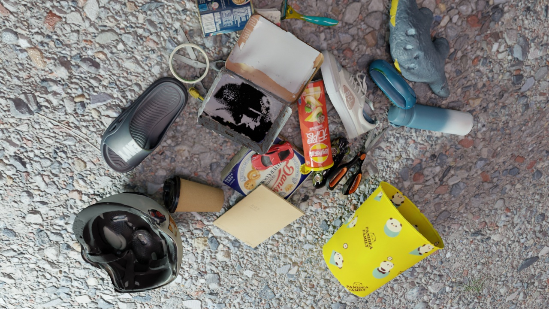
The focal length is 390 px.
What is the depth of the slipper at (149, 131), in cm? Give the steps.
Edge pixels: (105, 161), (184, 86)
Actual span across the view ≈ 24.7 cm
Span in the image = √((184 − 105)² + (161 − 86)²) = 109 px
Depth = focal length × actual span ÷ span in the image = 390 × 24.7 ÷ 109 = 88.4 cm
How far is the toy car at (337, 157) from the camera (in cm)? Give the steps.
Edge pixels: (345, 137), (317, 188)
Actual span across the view ≈ 15.2 cm
Span in the image = √((345 − 317)² + (188 − 137)²) = 58 px
Depth = focal length × actual span ÷ span in the image = 390 × 15.2 ÷ 58 = 102.2 cm
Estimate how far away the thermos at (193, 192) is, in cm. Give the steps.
Edge pixels: (162, 194), (223, 193)
Actual span across the view ≈ 15.4 cm
Span in the image = √((223 − 162)² + (194 − 193)²) = 61 px
Depth = focal length × actual span ÷ span in the image = 390 × 15.4 ÷ 61 = 98.5 cm
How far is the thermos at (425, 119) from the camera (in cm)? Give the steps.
Edge pixels: (388, 112), (473, 124)
Actual span across the view ≈ 22.3 cm
Span in the image = √((473 − 388)² + (124 − 112)²) = 86 px
Depth = focal length × actual span ÷ span in the image = 390 × 22.3 ÷ 86 = 101.1 cm
